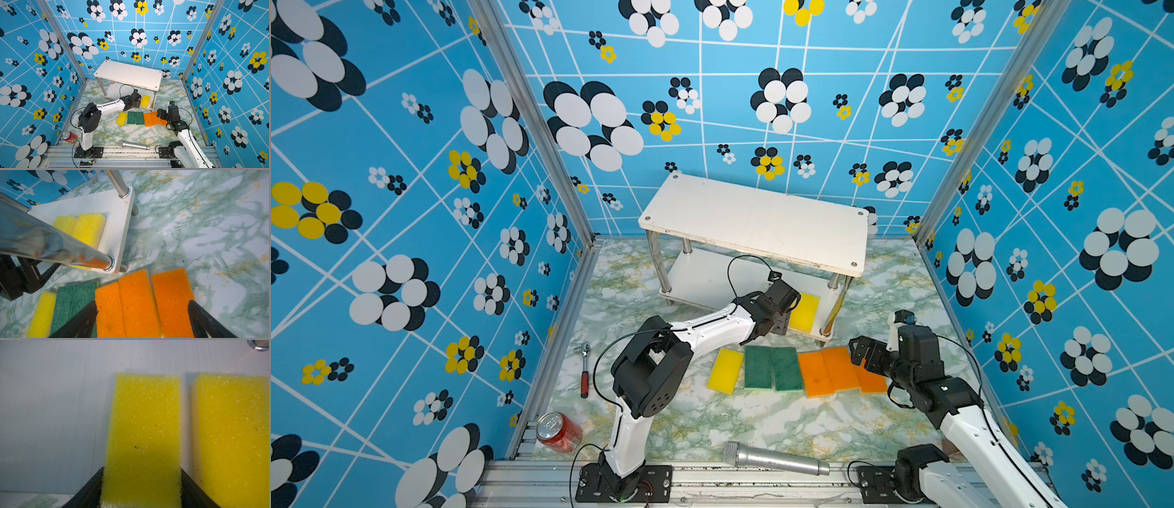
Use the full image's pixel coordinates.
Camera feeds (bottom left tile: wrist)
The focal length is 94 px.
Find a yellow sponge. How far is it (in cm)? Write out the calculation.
Position in the image: (143, 427)
Edges: (107, 440), (180, 440)
Apparent size = 180 - 107 = 73 px
True size ~ 6.7 cm
Distance = focal length * true size / apparent size = 94 * 6.7 / 73 = 8.6 cm
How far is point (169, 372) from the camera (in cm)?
12.3
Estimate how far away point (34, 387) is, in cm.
12.3
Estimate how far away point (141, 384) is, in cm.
9.8
